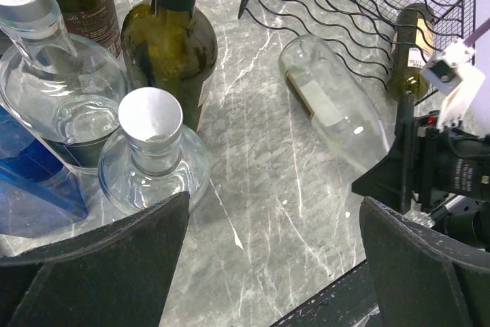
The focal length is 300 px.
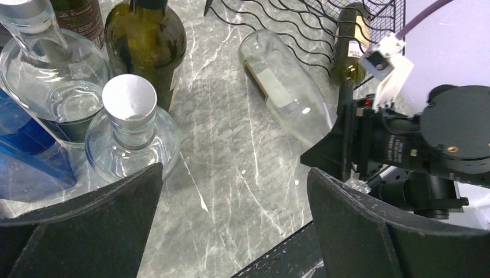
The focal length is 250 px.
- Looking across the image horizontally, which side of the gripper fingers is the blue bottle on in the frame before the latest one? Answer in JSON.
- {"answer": "left"}
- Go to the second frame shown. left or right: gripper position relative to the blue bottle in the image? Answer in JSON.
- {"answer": "right"}
